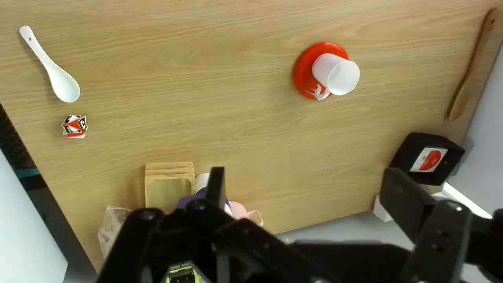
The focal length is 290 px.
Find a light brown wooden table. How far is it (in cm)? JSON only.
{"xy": [196, 98], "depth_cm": 63.9}
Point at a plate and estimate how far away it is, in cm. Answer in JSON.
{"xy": [303, 72], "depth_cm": 66.1}
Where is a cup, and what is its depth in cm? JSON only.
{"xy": [329, 70], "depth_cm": 60.7}
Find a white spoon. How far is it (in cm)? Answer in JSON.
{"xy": [51, 67], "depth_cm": 53.1}
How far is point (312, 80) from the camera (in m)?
0.674
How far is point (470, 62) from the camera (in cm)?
78.2
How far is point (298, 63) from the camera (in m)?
0.655
